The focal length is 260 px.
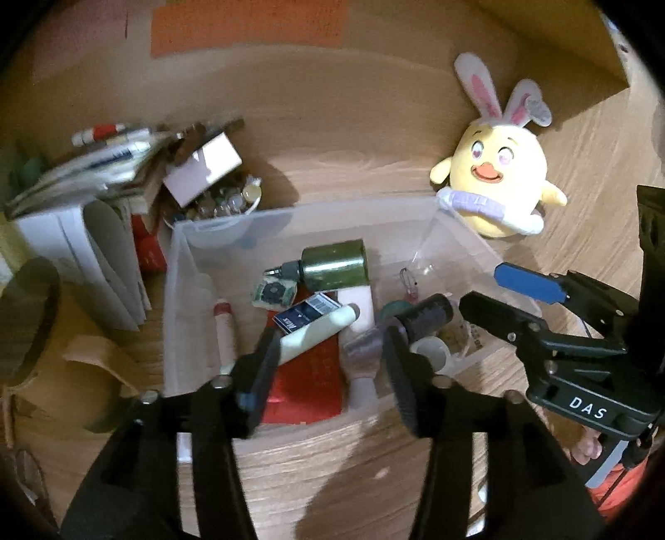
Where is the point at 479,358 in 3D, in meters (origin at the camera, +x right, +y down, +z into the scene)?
(0.088, 0.054, 0.127)

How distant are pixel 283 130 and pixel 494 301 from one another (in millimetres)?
273

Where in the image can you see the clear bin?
(175, 291)

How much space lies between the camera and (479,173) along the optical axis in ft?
0.935

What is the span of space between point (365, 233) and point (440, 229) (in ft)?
0.281

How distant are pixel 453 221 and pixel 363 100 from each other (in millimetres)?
184

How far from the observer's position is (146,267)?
0.672ft

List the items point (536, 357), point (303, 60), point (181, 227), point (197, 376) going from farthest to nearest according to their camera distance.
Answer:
point (303, 60)
point (181, 227)
point (197, 376)
point (536, 357)

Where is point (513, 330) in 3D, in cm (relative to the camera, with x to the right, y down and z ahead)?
(9.3, 3.2, 10.5)

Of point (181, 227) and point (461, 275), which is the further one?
point (461, 275)

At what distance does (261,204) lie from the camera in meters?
0.322

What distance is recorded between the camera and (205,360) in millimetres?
153

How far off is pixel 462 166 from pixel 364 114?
15.8 centimetres

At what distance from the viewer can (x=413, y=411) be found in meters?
0.069

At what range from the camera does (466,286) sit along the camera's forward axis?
23.3 centimetres

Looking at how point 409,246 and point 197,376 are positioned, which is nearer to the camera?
point 197,376

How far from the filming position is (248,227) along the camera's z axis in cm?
19.0

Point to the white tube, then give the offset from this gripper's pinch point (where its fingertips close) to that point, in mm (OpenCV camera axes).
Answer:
[316, 330], offset (-11, 8, 42)

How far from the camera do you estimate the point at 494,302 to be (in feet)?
0.390
